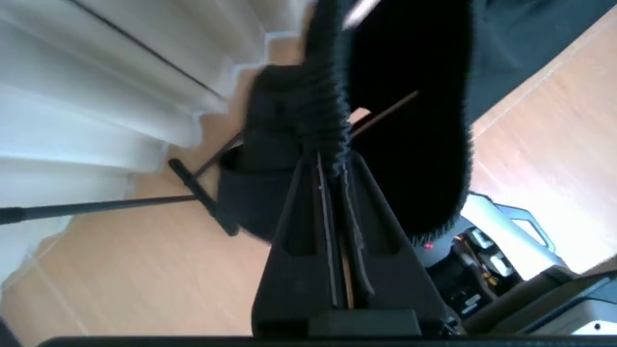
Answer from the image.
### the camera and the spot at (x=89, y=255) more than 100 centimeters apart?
Yep

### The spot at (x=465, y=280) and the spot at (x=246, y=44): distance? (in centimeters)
About 107.2 centimeters

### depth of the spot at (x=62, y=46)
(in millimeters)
About 680 millimeters

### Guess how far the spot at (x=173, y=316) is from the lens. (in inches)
About 52.3 inches

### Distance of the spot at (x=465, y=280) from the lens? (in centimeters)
About 96.0 centimeters

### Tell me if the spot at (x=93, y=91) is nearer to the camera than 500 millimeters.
Nope

